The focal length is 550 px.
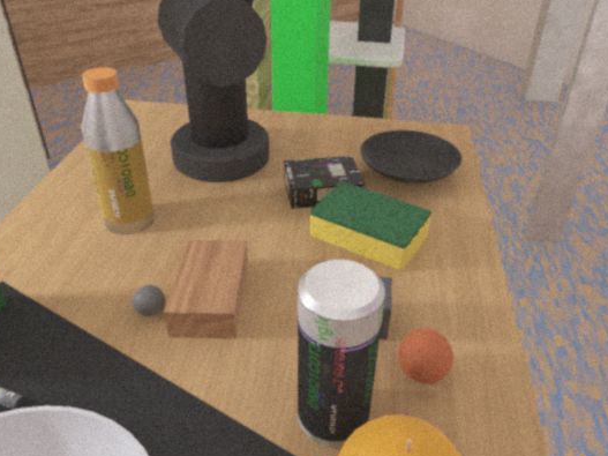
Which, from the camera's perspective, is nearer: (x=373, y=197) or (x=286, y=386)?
(x=286, y=386)

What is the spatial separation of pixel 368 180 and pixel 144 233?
0.275 metres

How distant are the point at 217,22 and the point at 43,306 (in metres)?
0.326

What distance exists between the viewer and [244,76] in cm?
61.8

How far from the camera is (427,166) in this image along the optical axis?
706 millimetres

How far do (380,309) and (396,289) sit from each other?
0.668 ft

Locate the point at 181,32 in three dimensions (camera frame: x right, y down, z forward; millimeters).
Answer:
(-127, -202, 569)

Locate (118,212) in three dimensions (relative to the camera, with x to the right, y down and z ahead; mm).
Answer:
(-192, -16, 574)

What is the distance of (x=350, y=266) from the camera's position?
13.68 inches

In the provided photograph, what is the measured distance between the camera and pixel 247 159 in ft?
2.196

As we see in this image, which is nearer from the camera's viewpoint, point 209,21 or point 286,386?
point 286,386

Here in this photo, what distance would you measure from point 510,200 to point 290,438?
179.9cm

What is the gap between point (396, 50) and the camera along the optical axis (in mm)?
1948

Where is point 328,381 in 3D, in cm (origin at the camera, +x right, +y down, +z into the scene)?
(1.5, 9.7, 35.0)

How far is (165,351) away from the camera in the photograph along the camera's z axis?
0.464 meters

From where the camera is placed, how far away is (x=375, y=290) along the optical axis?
0.330m

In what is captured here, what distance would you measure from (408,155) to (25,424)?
534 millimetres

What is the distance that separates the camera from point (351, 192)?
0.601 m

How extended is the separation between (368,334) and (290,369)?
139 mm

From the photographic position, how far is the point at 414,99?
2.730 m
